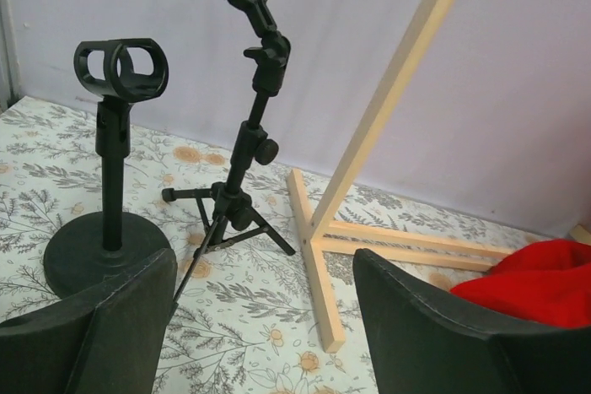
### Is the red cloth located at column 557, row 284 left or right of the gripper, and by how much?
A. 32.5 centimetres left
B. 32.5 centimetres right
B. 32.5 centimetres right

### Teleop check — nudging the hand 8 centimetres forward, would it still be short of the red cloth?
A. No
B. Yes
B. Yes

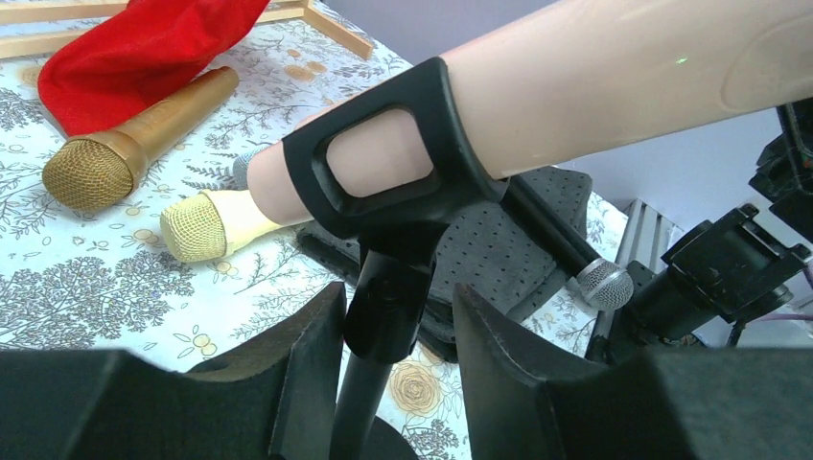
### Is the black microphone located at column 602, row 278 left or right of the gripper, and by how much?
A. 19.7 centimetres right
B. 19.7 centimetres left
A. 19.7 centimetres right

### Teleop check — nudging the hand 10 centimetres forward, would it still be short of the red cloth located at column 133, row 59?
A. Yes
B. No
A. Yes

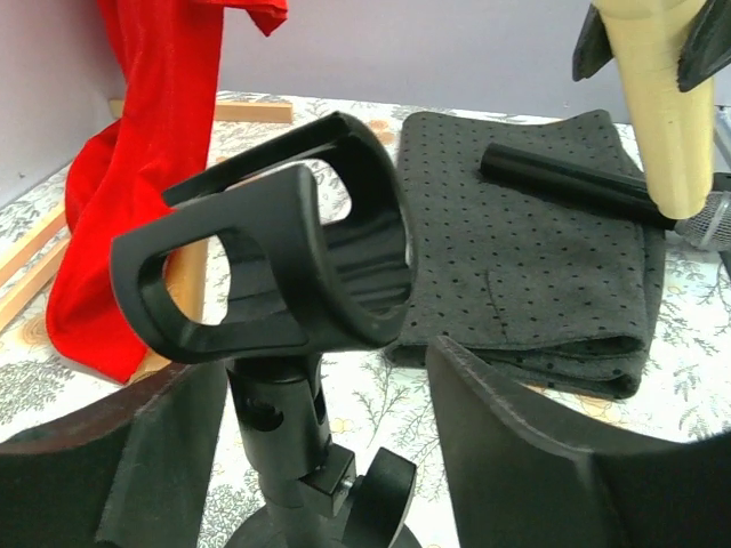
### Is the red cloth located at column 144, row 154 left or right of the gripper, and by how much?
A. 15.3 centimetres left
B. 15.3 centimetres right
A. 15.3 centimetres left

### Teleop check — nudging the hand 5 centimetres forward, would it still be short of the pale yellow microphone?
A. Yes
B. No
A. Yes

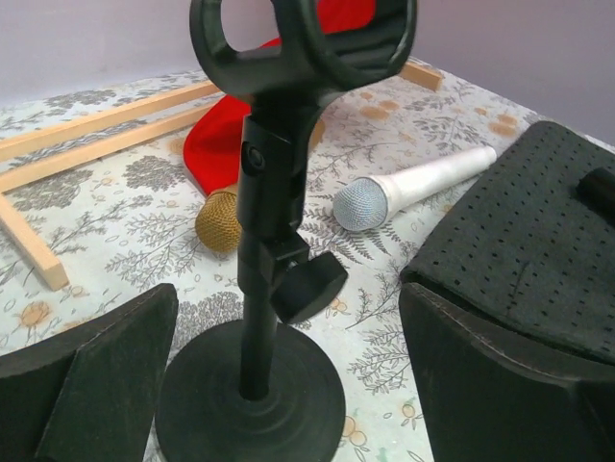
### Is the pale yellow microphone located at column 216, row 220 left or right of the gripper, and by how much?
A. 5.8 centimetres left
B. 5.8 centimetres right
A. 5.8 centimetres left

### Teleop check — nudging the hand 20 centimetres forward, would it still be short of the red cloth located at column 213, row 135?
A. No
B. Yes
B. Yes

